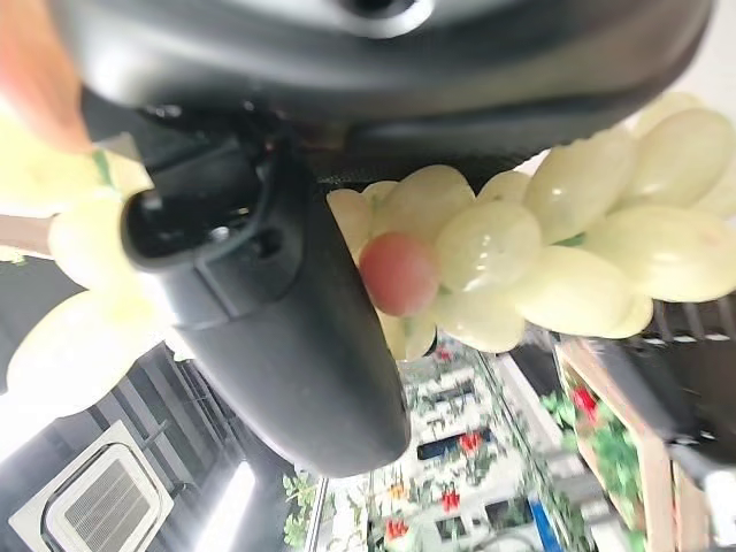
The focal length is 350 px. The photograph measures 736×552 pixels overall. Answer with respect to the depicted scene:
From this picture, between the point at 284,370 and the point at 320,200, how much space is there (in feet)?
0.11

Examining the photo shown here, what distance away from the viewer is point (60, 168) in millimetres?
72

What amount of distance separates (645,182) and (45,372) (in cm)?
14.9

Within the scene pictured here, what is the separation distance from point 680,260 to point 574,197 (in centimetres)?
2.7

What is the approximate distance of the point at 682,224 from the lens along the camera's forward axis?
7.7cm

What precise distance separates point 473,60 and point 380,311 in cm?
5.7

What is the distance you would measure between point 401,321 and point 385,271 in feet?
0.06

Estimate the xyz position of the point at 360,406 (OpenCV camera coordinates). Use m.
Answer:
(-0.001, 0.028, 0.081)

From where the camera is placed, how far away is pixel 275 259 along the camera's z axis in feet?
0.18

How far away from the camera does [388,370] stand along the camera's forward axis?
86 mm

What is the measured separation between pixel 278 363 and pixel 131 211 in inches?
1.40

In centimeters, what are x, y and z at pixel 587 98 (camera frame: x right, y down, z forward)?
(3.4, -2.9, 5.2)

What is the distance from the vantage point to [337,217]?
0.10 metres

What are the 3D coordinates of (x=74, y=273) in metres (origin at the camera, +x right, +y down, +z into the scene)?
(-0.073, -0.004, 0.086)

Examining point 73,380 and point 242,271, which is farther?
point 73,380

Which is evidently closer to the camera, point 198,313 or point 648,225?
point 198,313

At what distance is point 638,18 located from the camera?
1.59 inches

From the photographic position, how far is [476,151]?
2.63 inches

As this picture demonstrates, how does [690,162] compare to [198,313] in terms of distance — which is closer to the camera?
[198,313]

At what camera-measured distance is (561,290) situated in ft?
0.28

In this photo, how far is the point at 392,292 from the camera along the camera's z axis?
0.278 ft
